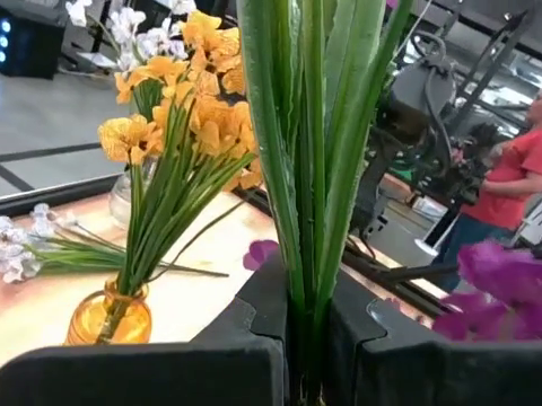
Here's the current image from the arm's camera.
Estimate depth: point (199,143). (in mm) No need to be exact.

211 millimetres

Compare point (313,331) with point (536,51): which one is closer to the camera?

point (313,331)

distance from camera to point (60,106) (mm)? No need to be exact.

2882 millimetres

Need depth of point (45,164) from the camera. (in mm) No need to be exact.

2092 millimetres

